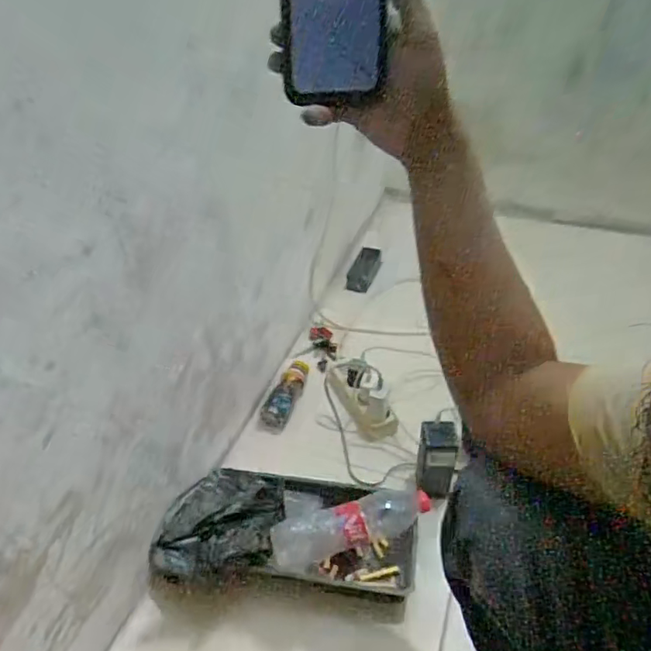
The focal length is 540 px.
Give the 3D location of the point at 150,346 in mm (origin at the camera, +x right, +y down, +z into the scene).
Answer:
(-225, 27, 695)

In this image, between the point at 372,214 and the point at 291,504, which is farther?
the point at 372,214

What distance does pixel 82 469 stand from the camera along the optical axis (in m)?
0.60

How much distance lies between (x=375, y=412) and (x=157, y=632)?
0.50 m

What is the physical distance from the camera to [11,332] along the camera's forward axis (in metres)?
0.47

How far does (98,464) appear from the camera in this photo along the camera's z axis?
2.048 ft

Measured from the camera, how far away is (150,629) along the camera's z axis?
28.08 inches

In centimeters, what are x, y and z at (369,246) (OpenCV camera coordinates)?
(11.3, -20.5, 139.3)

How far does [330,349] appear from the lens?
1.17 m

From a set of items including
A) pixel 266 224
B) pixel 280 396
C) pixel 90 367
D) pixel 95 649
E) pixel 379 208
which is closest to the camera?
pixel 90 367

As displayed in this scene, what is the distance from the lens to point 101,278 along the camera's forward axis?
0.57 metres

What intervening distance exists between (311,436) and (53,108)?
0.70m

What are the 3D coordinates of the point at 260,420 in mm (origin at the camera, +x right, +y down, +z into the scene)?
(-119, 172, 978)

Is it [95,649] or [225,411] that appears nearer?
[95,649]

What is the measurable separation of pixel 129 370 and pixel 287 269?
73.9cm

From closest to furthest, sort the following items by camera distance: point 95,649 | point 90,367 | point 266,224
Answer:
point 90,367, point 95,649, point 266,224

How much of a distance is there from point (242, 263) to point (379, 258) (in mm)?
356

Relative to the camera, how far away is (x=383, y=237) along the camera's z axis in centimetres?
139.2

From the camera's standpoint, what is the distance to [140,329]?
67.4 cm

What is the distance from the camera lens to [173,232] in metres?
1.12

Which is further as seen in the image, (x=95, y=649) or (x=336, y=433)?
(x=336, y=433)

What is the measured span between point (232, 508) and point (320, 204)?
692 mm

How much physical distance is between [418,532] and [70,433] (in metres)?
0.47
